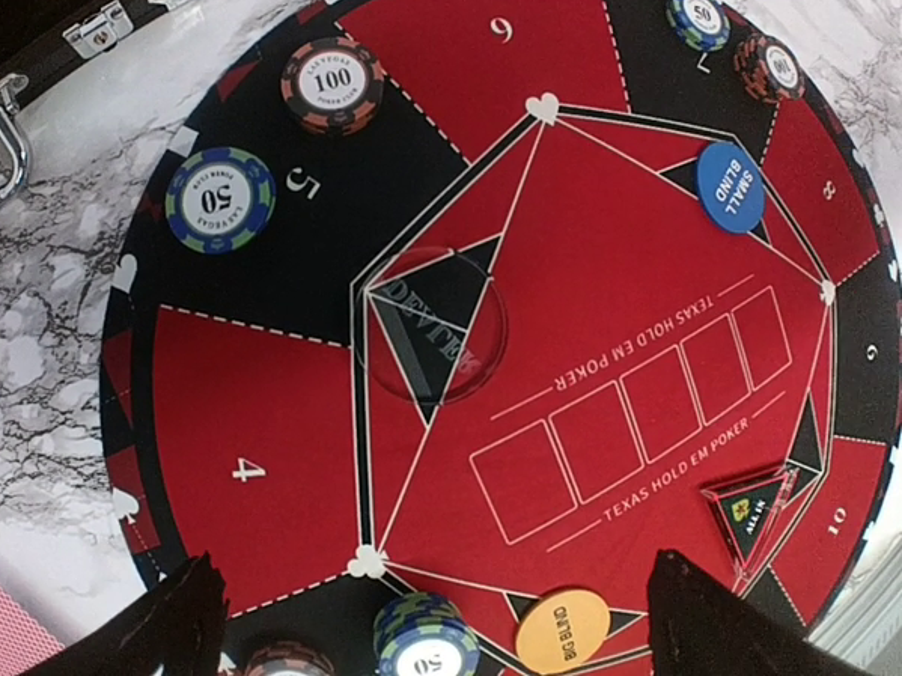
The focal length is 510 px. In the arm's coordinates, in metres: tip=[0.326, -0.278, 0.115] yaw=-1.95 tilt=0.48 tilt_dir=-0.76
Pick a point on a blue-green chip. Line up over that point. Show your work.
Blue-green chip: at (220, 197)
Going straight down, the gripper lands at: (386, 464)
Offset right in the picture ≈ -0.060 m
Offset up in the picture ≈ 0.101 m
Picture right, in the arm's axes = (cos(yaw), sin(yaw)) = (cos(-1.95), sin(-1.95)) = (-0.370, -0.929)
Picture up, in the arm's axes = (-sin(yaw), cos(yaw)) = (0.929, -0.370)
Move = offset right × picture right + offset up × picture up = -0.060 × (-0.370, -0.929) + 0.101 × (0.929, -0.370) = (0.116, 0.018) m
Target = tip + move = (0.326, -0.278) + (0.116, 0.018) = (0.442, -0.260) m
Length of the move = √(0.116² + 0.018²) = 0.117 m
Lined up before moving (within 0.02 m)? 0.117 ≥ 0.02, so no
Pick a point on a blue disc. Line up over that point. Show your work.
Blue disc: at (729, 178)
Going straight down, the gripper lands at: (386, 464)
Offset right in the picture ≈ 0.174 m
Offset up in the picture ≈ 0.125 m
Picture right, in the arm's axes = (cos(yaw), sin(yaw)) = (cos(-1.95), sin(-1.95)) = (-0.370, -0.929)
Picture up, in the arm's axes = (-sin(yaw), cos(yaw)) = (0.929, -0.370)
Move = offset right × picture right + offset up × picture up = 0.174 × (-0.370, -0.929) + 0.125 × (0.929, -0.370) = (0.052, -0.208) m
Target = tip + move = (0.326, -0.278) + (0.052, -0.208) = (0.378, -0.486) m
Length of the move = √(0.052² + (-0.208)²) = 0.214 m
Lined up before moving (within 0.02 m)? 0.214 ≥ 0.02, so no
